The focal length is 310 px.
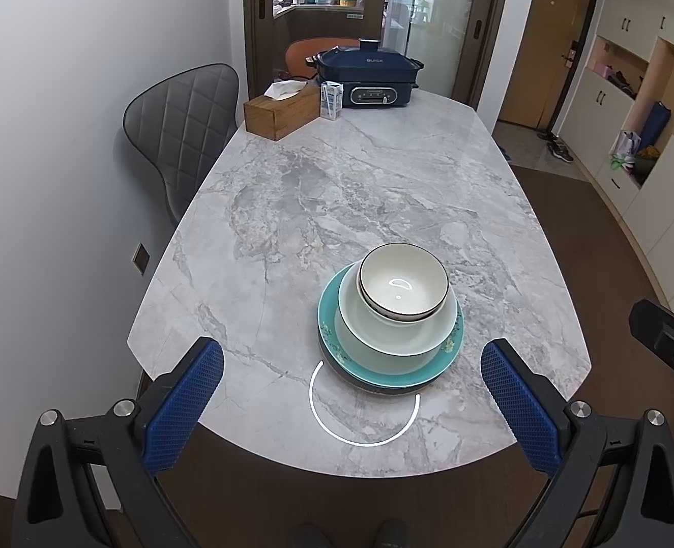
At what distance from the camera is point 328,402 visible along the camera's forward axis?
40.8 cm

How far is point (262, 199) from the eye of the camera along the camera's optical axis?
647 millimetres

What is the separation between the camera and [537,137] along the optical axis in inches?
115.95

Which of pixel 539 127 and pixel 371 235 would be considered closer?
pixel 371 235

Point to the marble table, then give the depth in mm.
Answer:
(361, 191), 677 mm

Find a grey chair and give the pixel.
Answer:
(183, 130)

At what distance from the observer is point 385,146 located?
0.81 meters

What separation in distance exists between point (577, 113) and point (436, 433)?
155.38 inches

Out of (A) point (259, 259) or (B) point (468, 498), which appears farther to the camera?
(B) point (468, 498)

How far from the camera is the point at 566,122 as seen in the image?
8.943 feet

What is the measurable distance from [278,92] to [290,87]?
0.168 feet

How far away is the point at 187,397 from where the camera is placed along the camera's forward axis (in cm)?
9.3

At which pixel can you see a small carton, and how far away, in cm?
[331, 102], 84.8 cm

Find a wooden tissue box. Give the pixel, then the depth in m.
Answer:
[280,112], 0.754 m

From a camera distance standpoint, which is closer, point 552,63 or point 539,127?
point 552,63

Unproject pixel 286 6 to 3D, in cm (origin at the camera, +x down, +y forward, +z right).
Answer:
(-175.3, 151.2, -36.8)

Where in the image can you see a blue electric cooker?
[369, 79]

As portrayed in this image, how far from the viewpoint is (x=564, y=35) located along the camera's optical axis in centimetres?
201.7

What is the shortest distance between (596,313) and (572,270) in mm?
353

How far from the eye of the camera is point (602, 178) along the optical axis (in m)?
2.29

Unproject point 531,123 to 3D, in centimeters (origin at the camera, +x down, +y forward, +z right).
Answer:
(-183.7, 303.4, 241.2)

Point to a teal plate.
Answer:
(387, 374)

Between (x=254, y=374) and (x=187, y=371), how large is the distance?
35.7 cm
